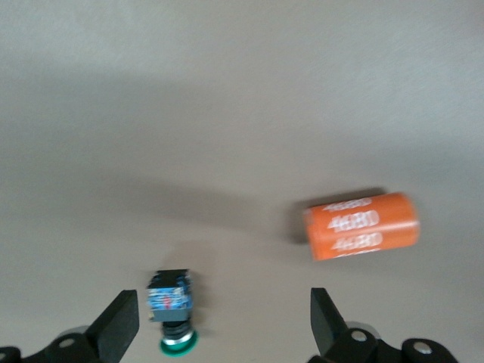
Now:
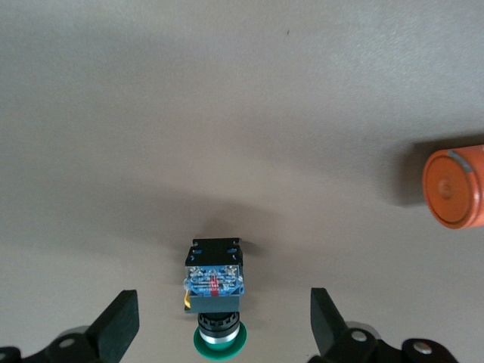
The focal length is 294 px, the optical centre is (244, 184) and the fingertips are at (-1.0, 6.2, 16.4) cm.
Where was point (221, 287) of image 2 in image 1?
[171, 302]
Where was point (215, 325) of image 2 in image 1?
[171, 331]
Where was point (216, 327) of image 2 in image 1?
[172, 332]
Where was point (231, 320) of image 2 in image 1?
[182, 327]
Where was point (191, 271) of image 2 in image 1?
[151, 292]
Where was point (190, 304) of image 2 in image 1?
[153, 315]
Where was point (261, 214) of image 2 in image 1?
[200, 252]
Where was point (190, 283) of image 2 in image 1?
[150, 301]
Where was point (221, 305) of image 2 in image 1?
[173, 316]
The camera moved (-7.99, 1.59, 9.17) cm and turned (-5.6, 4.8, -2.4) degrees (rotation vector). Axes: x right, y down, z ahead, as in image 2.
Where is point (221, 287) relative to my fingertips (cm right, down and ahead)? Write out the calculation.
In image 1: (171, 302)
Lens distortion: small
With the camera's turn undone = (171, 302) rotated by (5.6, -4.8, 2.4) degrees = (143, 269)
Disparity in x = 143 - 221 = -78 px
Pixels from centre = 143 - 244 = -101 px
Depth = (focal length * move right - pixels from centre * move ahead) / disparity = (294 * (-7.99) - (-101) * 9.17) / (-78) = (-2349.06 - (-926.17)) / (-78) = -1422.89 / (-78) = 18.2 cm
Right of the camera = (x - centre x) * depth / focal length = (221 - 244) * 18.2 / 294 = -1.4 cm
Down from the camera = (y - centre y) * depth / focal length = (287 - 184) * 18.2 / 294 = 6.4 cm
From the fingertips = (right, down, depth) - fingertips = (-1.4, 6.4, 18.2) - (-1.0, 6.2, 16.4) = (-0.4, 0.2, 1.8) cm
Between the fingers? no
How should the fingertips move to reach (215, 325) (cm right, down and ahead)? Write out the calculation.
In image 1: (171, 331)
Lens distortion: small
With the camera's turn undone = (171, 331) rotated by (5.6, -4.8, 2.4) degrees = (142, 296)
Disparity in x = 142 - 215 = -73 px
Pixels from centre = 142 - 244 = -102 px
Depth = (focal length * move right - pixels from centre * move ahead) / disparity = (294 * (-7.99) - (-102) * 9.17) / (-73) = (-2349.06 - (-935.34)) / (-73) = -1413.72 / (-73) = 19.4 cm
Right of the camera = (x - centre x) * depth / focal length = (215 - 244) * 19.4 / 294 = -1.9 cm
Down from the camera = (y - centre y) * depth / focal length = (325 - 184) * 19.4 / 294 = 9.3 cm
From the fingertips = (right, down, depth) - fingertips = (-1.9, 9.3, 19.4) - (-1.0, 6.2, 16.4) = (-0.9, 3.1, 3.0) cm
Between the fingers? no
